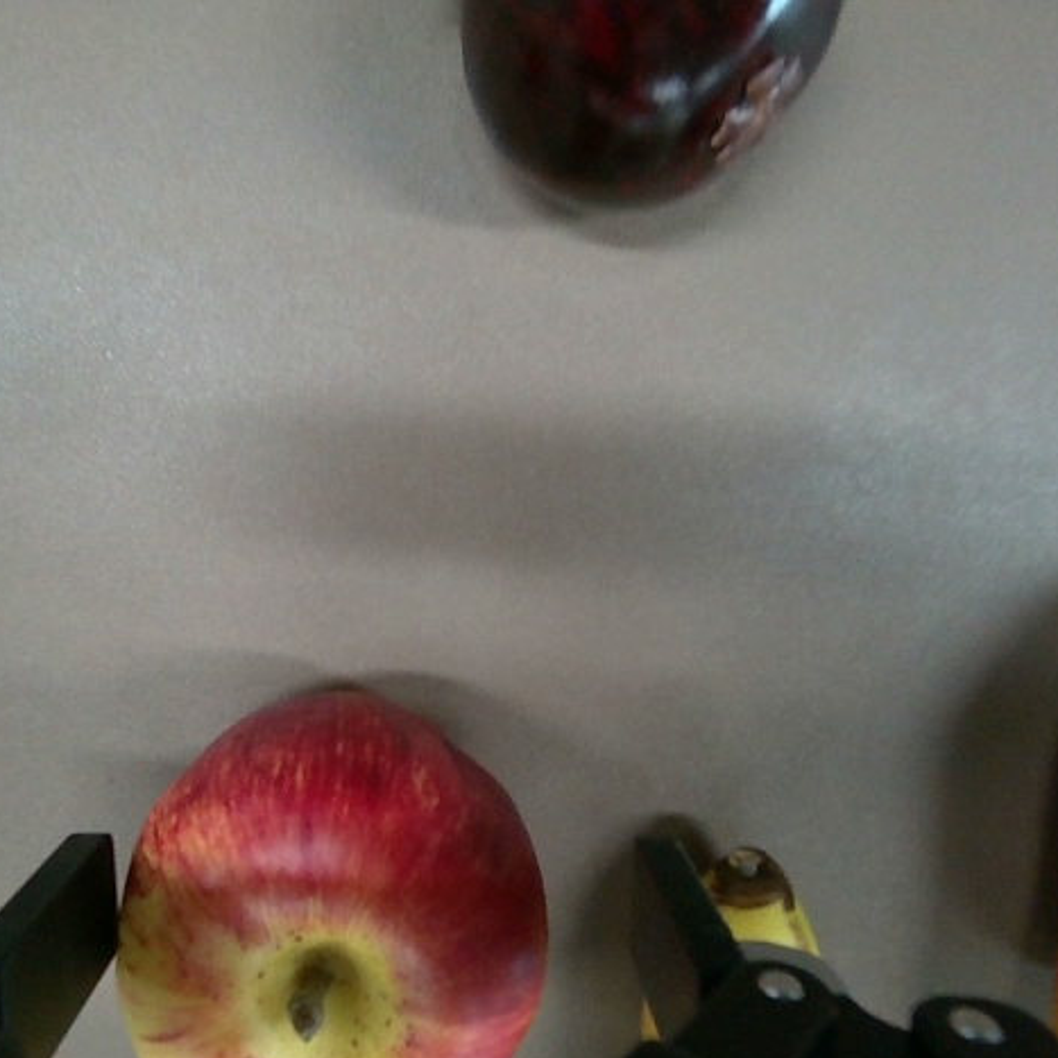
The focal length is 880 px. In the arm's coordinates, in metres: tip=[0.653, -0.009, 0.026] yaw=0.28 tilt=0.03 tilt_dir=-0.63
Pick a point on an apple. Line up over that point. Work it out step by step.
Apple: pixel (336, 896)
Spot straight below the gripper: (373, 885)
Error right in the image ≈ -0.004 m
Error up in the image ≈ 0.015 m
Image right, in the arm's axes = (cos(yaw), sin(yaw)) = (cos(0.28), sin(0.28)) = (0.961, 0.276)
Image up, in the arm's axes = (-sin(yaw), cos(yaw)) = (-0.276, 0.961)
Move = error right · image right + error up · image up = -0.004 · (0.961, 0.276) + 0.015 · (-0.276, 0.961) = (-0.008, 0.013) m
Target = tip + move = (0.653, -0.009) + (-0.008, 0.013) = (0.645, 0.004) m
Distance to move = √((-0.008)² + 0.013²) = 0.015 m
Lined up before moving (within 0.02 m)? 0.015 < 0.02, so yes
